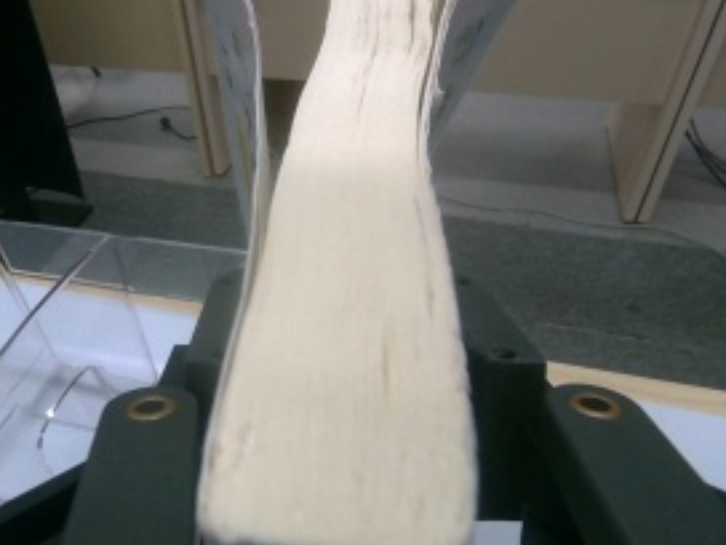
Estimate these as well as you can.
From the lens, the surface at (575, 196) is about 1.71m away.
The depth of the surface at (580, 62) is 1.37m.
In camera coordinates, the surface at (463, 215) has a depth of 1.64m.
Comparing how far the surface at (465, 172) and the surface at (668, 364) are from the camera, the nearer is the surface at (668, 364).
